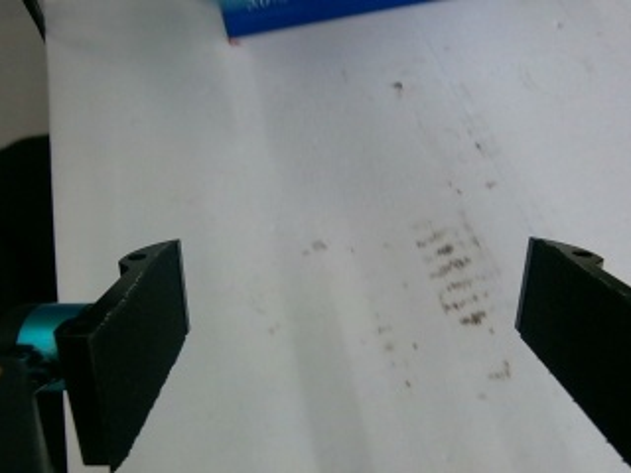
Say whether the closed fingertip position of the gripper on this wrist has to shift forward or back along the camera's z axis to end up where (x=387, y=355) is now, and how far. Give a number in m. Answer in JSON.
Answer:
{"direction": "forward", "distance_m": 0.134}

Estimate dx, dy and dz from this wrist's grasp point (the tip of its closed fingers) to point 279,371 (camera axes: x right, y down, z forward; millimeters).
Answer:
(-27, 70, 129)

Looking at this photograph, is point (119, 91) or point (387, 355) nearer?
point (387, 355)

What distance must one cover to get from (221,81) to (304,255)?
15.4 cm

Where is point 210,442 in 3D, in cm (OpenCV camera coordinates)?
(-5.6, 11.0, 22.7)

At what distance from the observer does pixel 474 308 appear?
0.847 ft

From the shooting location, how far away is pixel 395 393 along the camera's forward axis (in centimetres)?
23.8

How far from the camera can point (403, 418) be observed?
233 mm

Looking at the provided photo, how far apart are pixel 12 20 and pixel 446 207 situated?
1616 mm

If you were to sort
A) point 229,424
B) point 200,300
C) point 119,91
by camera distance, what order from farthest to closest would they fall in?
point 119,91
point 200,300
point 229,424

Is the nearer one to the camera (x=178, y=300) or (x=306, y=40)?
(x=178, y=300)

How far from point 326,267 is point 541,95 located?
212 millimetres

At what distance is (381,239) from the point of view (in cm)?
27.5

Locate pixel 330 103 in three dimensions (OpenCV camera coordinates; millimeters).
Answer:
(11, -98, 316)

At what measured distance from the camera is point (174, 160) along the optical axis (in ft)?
0.969

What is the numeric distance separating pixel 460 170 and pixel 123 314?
0.871 feet

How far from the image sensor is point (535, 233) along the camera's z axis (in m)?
0.278

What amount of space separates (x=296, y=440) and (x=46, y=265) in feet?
0.854

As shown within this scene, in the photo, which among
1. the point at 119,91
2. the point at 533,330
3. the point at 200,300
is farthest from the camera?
the point at 119,91

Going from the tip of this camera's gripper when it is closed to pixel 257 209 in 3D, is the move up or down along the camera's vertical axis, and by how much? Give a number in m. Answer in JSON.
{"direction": "up", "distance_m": 0.024}

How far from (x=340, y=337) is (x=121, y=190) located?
17.5 centimetres

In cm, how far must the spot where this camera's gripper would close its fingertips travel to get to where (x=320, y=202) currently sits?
17.4

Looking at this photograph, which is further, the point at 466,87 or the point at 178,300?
the point at 466,87

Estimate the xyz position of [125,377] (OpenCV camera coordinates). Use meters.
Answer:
(-0.032, 0.024, 0.072)

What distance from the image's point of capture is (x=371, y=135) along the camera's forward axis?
12.03 inches

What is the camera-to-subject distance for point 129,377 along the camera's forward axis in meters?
0.074

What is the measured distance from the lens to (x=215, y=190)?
287 mm
